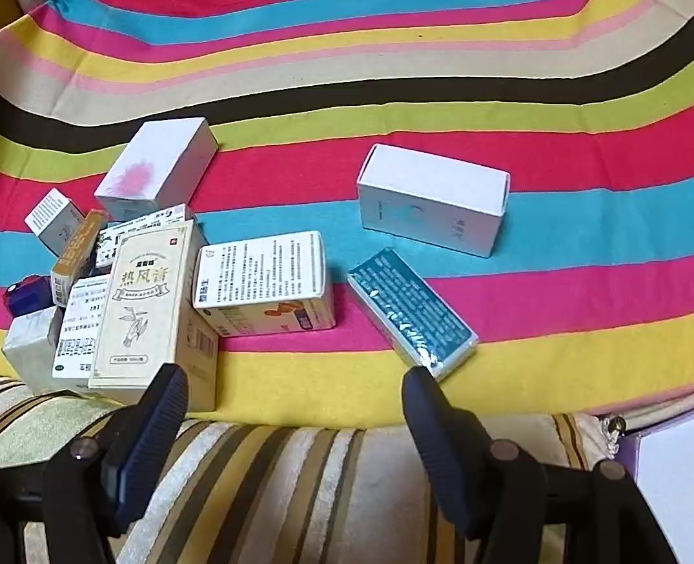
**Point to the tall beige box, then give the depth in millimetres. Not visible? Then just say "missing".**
column 145, row 309, 178 mm

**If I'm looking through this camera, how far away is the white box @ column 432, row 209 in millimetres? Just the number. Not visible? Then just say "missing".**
212

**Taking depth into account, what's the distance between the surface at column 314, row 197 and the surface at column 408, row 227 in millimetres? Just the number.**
75

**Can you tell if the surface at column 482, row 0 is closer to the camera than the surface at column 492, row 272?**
no

